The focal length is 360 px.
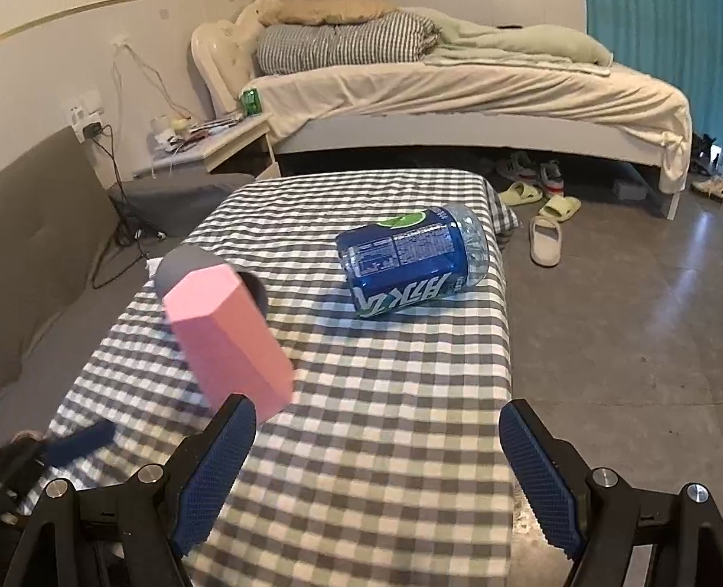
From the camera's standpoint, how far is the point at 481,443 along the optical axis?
7.75 inches

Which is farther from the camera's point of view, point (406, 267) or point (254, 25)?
point (254, 25)

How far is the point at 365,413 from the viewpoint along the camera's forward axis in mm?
229

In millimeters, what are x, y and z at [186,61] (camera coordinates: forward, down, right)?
(1271, -1053, -805)

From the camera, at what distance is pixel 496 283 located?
30.8 centimetres

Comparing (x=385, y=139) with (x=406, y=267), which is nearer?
(x=406, y=267)

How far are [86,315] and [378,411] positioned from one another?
0.88 m

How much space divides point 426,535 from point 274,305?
0.23 meters

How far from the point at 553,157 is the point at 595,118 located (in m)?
0.42

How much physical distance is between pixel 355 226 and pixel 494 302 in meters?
0.19

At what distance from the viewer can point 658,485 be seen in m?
0.50

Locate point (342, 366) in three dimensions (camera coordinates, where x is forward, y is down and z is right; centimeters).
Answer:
(26.3, 5.3, -1.4)

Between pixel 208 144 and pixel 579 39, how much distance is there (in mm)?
1849

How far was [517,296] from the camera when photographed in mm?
1018

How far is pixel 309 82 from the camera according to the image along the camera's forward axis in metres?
1.34

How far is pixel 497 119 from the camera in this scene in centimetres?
121.7

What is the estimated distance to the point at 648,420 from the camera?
0.62 m

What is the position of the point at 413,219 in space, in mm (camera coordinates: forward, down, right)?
(279, -58, 40)

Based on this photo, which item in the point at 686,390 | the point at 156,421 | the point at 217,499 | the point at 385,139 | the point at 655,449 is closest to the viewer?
the point at 217,499

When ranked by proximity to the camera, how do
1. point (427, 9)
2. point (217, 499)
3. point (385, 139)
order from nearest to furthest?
point (217, 499), point (385, 139), point (427, 9)

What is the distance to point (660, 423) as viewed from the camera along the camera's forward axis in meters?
0.61

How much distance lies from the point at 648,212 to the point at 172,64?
2251 millimetres

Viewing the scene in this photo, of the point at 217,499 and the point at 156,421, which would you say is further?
the point at 156,421
